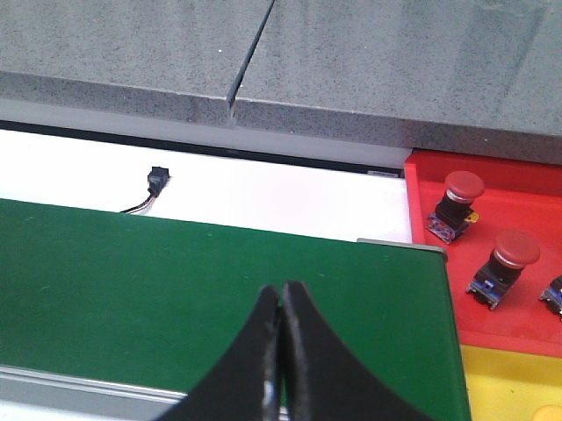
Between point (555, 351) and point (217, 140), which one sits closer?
point (555, 351)

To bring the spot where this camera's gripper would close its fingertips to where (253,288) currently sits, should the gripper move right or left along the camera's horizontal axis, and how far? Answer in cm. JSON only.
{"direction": "left", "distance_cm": 2.3}

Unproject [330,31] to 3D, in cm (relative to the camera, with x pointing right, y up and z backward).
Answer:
(7.6, 24.5, -62.9)

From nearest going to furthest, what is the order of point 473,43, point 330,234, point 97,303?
point 97,303 → point 330,234 → point 473,43

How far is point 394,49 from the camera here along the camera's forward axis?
1.947 ft

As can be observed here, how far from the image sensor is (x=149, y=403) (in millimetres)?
302

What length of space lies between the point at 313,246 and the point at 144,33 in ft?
1.334

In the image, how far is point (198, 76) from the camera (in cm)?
52.1

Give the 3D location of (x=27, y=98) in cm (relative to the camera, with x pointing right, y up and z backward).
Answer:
(-31.0, 12.6, -53.9)

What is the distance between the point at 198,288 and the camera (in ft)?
1.133

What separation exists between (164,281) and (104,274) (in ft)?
0.163

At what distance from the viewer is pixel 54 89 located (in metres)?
0.521

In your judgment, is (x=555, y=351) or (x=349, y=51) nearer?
(x=555, y=351)

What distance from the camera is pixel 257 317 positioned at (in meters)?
0.095

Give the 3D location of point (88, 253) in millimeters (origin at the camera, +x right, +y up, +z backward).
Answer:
(-159, -44, -364)

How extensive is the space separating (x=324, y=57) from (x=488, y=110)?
0.693 ft

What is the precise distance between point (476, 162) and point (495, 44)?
0.220 metres

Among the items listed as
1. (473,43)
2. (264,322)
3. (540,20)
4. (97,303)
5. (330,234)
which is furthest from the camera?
(540,20)

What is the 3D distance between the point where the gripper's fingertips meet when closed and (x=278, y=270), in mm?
245

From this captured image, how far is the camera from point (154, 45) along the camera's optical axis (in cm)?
57.2

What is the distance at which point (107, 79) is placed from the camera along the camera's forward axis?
0.509m

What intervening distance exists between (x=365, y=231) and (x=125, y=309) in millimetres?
269

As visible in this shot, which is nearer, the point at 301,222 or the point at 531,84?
the point at 301,222

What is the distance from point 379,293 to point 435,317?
44 millimetres

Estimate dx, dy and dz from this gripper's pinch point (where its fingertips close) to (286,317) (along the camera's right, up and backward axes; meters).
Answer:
(-0.001, 0.006, 0.021)

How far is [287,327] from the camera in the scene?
0.092 metres

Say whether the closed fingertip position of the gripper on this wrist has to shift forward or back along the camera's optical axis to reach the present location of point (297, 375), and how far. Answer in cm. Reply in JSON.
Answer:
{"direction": "back", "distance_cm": 3.8}
